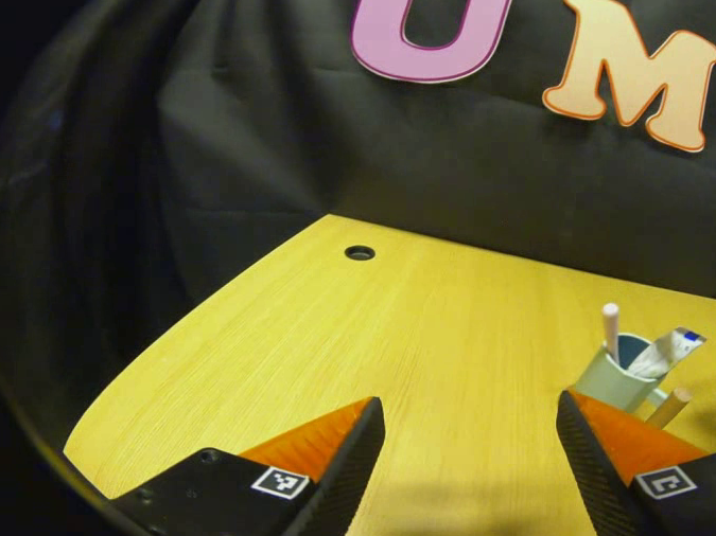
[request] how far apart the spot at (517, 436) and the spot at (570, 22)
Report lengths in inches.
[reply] 28.0 inches
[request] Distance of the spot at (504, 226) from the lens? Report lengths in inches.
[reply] 24.0 inches
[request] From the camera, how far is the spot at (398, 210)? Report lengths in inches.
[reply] 26.5 inches
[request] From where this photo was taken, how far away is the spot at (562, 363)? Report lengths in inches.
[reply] 14.8 inches
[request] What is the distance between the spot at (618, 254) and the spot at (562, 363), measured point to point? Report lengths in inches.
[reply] 14.4 inches
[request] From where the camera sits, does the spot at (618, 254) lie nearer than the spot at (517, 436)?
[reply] no
